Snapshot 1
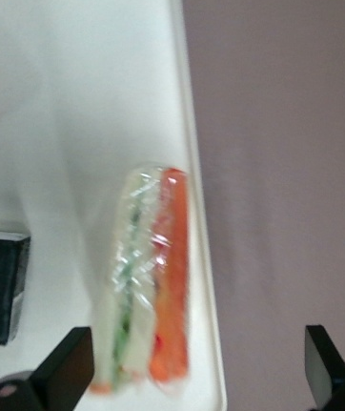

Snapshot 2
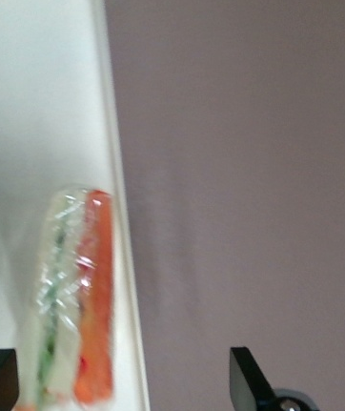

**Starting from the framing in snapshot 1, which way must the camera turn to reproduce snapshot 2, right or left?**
right

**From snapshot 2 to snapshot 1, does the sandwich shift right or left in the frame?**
right

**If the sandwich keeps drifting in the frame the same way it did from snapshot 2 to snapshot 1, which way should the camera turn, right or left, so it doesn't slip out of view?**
right

